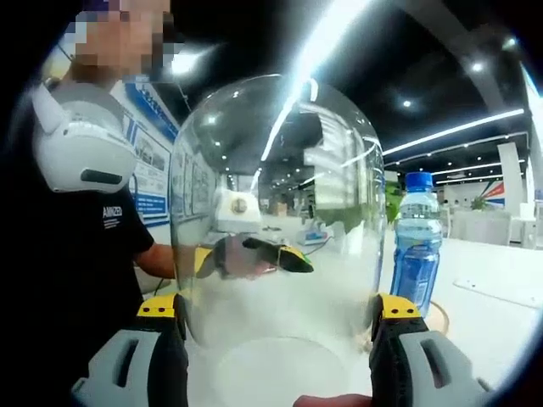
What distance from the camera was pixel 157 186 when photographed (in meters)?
2.19

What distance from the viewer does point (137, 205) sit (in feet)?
5.34

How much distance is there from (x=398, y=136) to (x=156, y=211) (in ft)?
16.23

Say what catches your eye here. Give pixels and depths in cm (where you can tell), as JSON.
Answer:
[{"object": "bottle", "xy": [416, 242], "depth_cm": 16.5}, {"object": "black shirt", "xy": [76, 254]}]

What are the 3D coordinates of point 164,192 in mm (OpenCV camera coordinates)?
(-1838, -258, 2449)

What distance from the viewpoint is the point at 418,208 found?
0.17 meters

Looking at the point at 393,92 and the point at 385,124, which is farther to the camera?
the point at 385,124

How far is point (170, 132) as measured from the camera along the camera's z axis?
2.52 metres

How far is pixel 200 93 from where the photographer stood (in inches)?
95.16

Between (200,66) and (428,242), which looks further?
(200,66)

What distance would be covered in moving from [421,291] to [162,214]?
297.3 centimetres

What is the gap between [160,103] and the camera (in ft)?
6.23

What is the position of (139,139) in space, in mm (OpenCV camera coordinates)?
(-1666, -832, 1545)

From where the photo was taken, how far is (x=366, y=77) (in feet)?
6.17

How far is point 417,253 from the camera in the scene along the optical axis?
0.16 m

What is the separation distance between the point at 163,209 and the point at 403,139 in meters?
5.11

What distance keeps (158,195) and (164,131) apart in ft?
3.37
